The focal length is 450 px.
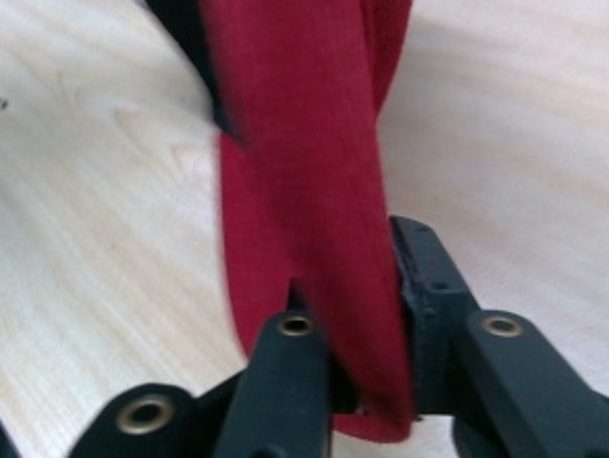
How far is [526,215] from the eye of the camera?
16.7 cm

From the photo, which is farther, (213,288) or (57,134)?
(57,134)

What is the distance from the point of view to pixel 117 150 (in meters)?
0.246

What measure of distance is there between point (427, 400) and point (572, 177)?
13.4 cm

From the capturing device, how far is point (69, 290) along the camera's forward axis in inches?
8.09

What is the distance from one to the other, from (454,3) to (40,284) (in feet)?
0.824

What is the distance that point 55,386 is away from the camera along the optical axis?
18.2cm

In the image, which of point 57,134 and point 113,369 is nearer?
point 113,369

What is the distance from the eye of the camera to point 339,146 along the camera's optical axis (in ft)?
0.229

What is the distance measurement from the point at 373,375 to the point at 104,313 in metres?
0.152

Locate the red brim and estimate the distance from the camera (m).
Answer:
(308, 132), 0.069 m

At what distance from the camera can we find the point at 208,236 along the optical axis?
201mm

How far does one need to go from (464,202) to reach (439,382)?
11.3cm

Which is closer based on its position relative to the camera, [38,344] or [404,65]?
[38,344]

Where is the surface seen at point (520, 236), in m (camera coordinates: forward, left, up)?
(0.164, -0.081, -0.003)

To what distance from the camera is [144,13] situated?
0.311 metres

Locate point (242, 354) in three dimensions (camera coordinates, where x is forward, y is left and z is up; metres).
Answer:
(0.169, 0.023, -0.046)

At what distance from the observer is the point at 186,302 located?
0.187 meters
